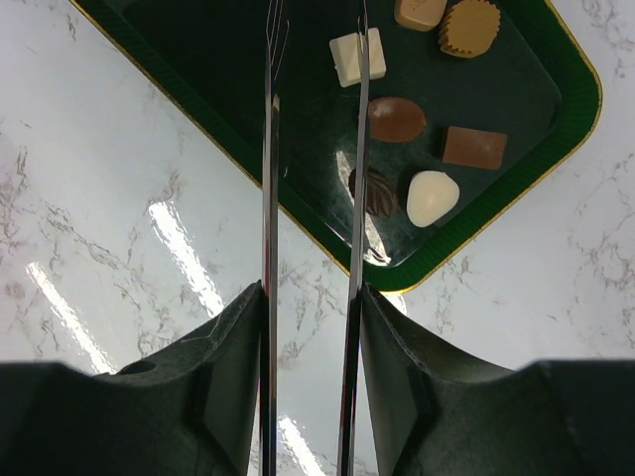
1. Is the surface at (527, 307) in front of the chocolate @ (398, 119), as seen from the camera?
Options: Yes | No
No
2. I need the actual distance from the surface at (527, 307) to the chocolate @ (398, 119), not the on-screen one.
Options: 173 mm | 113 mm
173 mm
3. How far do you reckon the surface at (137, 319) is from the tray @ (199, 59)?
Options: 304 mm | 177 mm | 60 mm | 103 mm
177 mm
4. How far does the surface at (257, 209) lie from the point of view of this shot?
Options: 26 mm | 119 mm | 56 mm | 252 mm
252 mm
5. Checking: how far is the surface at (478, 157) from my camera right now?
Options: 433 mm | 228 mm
228 mm
